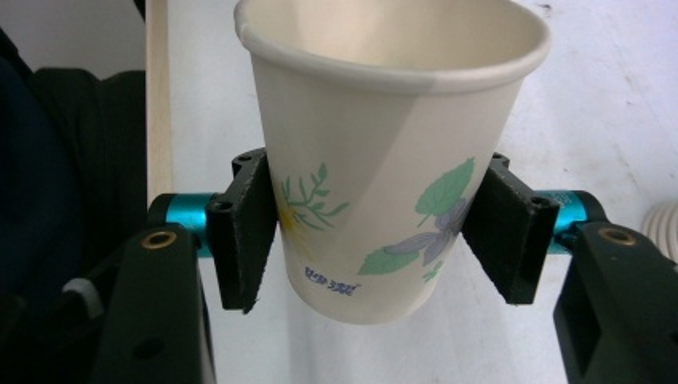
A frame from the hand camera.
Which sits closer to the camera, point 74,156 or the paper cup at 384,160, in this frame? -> The nearer to the camera, of point 74,156 and the paper cup at 384,160, is the paper cup at 384,160.
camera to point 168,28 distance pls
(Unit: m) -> The z-distance from the camera to point 168,28 is 0.210 m.
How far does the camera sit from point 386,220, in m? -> Point 386,220 lies at roughly 0.071 m from the camera.
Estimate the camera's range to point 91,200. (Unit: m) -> The estimated depth of point 91,200 from the camera is 0.281 m.
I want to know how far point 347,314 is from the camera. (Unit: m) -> The distance from the camera to point 347,314 is 0.096 m.
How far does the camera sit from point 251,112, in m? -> As far as I can tell, point 251,112 is 0.195 m from the camera.
